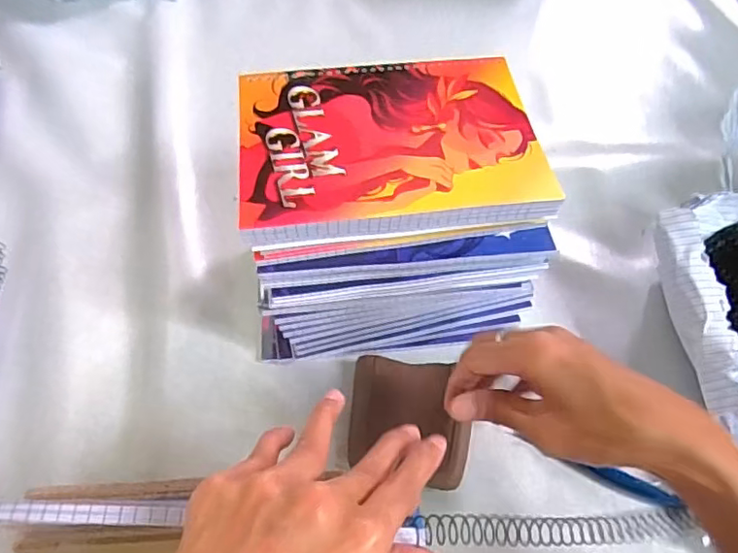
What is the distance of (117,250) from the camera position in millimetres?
528

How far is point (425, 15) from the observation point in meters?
0.779

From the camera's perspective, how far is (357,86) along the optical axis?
417mm

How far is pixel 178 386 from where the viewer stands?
1.463ft

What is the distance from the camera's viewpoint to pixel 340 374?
458 millimetres

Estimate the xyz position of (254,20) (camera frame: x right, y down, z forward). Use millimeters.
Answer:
(-145, -327, 751)

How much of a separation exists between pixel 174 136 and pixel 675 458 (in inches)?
21.28

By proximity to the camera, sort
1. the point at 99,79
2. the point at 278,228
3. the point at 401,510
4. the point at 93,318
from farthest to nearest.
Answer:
the point at 99,79
the point at 93,318
the point at 278,228
the point at 401,510

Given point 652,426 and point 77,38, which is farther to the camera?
point 77,38

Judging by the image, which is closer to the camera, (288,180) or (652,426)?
(652,426)

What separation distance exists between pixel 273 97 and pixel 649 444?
31.8 cm

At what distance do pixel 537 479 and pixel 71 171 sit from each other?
1.699 feet

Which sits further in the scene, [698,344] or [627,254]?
[627,254]

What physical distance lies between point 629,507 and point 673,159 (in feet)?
1.189

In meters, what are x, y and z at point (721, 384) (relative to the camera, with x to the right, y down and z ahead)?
(0.232, 0.071, 0.381)

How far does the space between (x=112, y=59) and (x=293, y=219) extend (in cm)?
49.1

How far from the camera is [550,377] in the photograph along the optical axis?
290 millimetres

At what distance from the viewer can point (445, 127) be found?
0.397 m

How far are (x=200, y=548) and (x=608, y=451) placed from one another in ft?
0.595

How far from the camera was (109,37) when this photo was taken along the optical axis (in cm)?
72.7

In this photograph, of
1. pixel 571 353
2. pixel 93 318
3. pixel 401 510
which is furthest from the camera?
pixel 93 318

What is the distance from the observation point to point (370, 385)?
43.6 cm

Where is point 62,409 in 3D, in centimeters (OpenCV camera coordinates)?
(-22.4, 9.8, 43.5)
